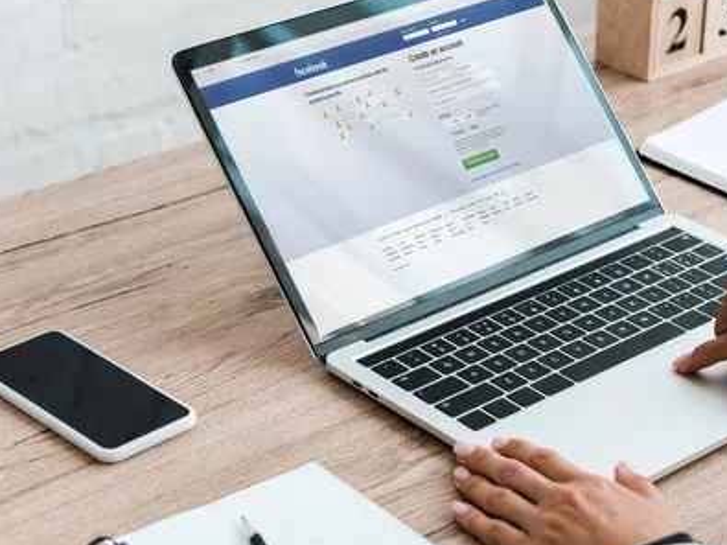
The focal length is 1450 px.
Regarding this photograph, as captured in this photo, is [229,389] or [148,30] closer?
[229,389]

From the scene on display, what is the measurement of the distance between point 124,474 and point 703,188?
27.4 inches

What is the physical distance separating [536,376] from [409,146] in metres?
0.26

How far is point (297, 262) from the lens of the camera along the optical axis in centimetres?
119

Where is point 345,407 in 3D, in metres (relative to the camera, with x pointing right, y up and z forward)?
(-0.01, -0.11, 1.13)

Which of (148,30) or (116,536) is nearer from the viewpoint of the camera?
(116,536)

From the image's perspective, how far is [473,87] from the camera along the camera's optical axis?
4.29 ft

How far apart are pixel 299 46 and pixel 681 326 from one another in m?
0.40

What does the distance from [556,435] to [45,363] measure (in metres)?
0.42

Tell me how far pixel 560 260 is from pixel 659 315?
0.40 ft

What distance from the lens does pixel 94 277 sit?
4.37 ft

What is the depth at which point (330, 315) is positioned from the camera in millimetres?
1184

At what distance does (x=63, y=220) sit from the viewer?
1.44 m

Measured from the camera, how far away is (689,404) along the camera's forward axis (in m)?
1.09

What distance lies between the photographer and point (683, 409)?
1.09 m

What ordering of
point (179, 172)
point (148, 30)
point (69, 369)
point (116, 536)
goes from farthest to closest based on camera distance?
point (148, 30)
point (179, 172)
point (69, 369)
point (116, 536)

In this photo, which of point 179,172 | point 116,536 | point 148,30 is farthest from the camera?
point 148,30

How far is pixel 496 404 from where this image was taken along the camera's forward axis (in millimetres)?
1097

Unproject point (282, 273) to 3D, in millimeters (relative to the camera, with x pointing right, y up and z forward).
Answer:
(-66, -1, 1178)

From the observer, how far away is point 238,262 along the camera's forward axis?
4.43ft

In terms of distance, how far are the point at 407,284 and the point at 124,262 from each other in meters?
0.29

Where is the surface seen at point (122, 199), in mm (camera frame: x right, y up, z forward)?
(-245, 74, 1478)

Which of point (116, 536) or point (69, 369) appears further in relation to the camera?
point (69, 369)
